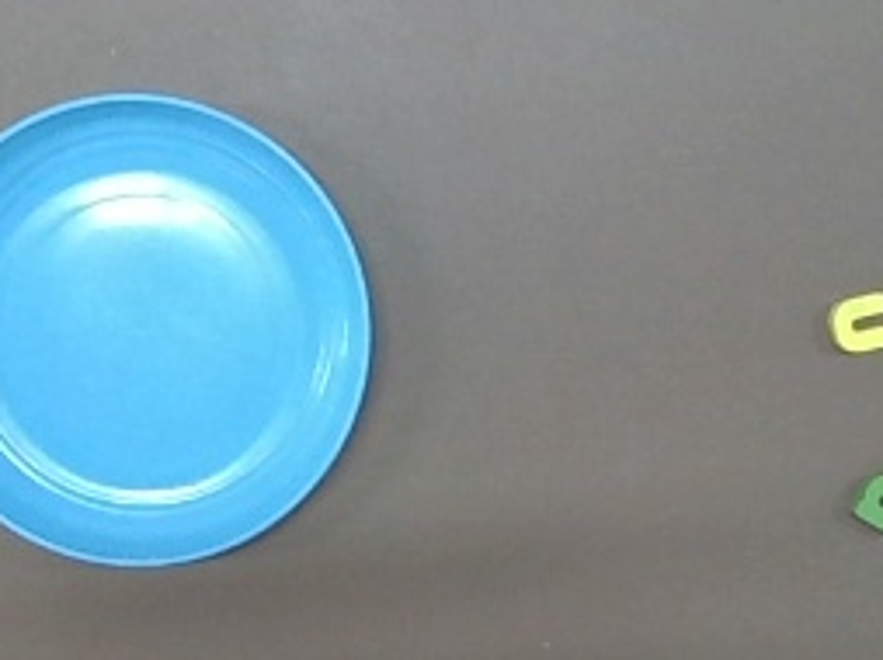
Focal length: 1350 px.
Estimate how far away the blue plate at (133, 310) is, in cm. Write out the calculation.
Real size ≈ 19.7 cm
Opposite edges: (135, 95), (135, 564)
Size in pixels = 564 - 95 = 469 px
Depth = focal length × real size / size in pixels = 1350 × 19.7 / 469 = 56.7 cm
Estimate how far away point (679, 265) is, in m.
0.574
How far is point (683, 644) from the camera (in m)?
0.591
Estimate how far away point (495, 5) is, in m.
0.565
